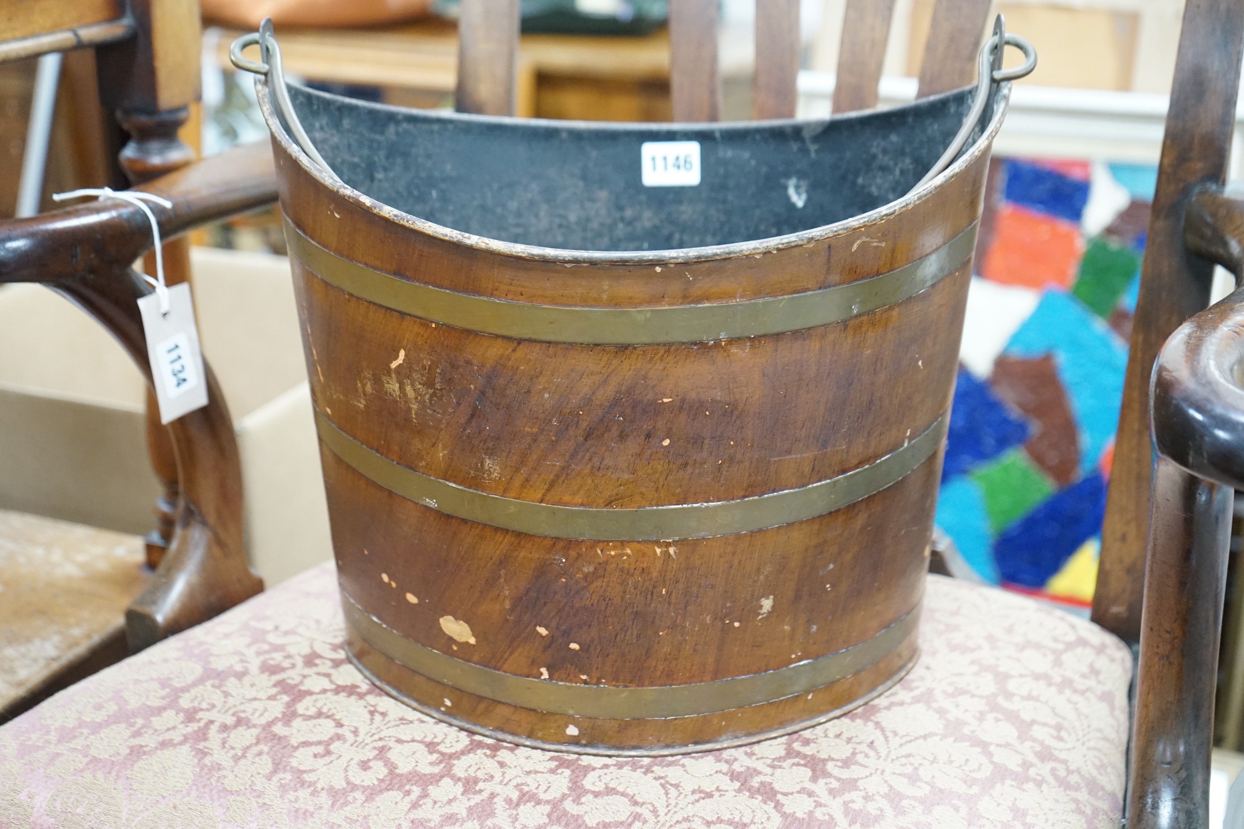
To fit around the toleware bucket, the fingers should spread 278 mm.
The true length of the metal bucket handle, not its pixel size, is 369 mm.
Physically, the paper tag near [174, 353] is about 63 mm in length.
